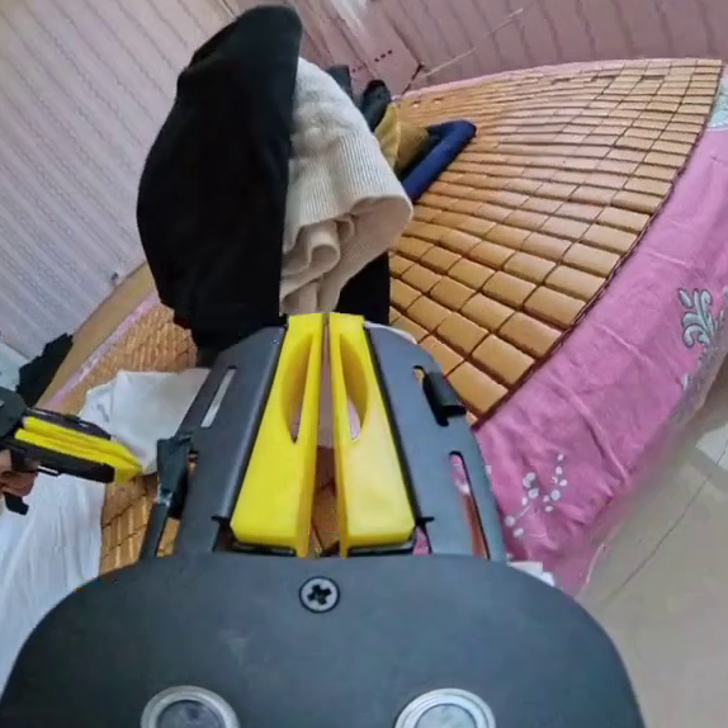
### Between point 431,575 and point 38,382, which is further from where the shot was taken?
point 38,382

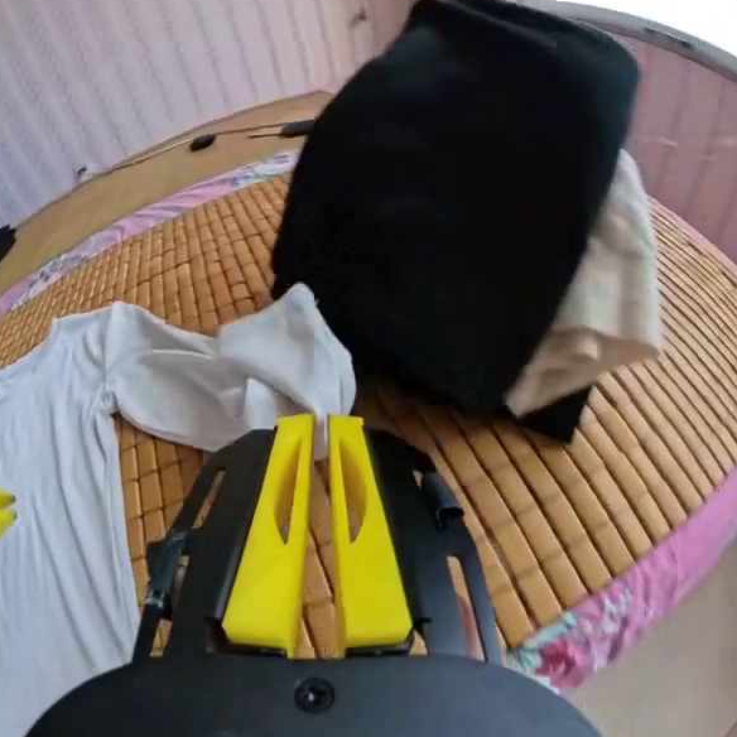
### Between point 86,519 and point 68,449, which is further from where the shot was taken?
point 68,449

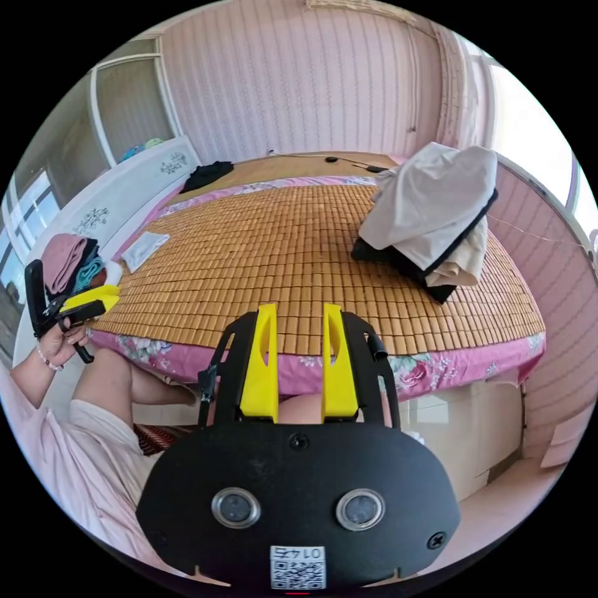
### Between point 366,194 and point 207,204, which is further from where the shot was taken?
point 207,204

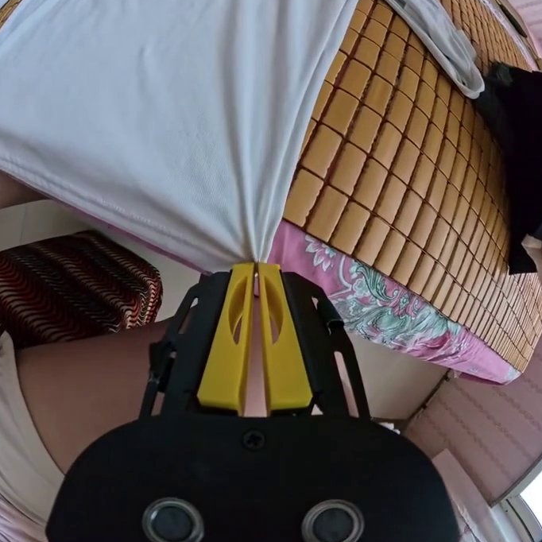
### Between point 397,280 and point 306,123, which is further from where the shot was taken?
point 397,280

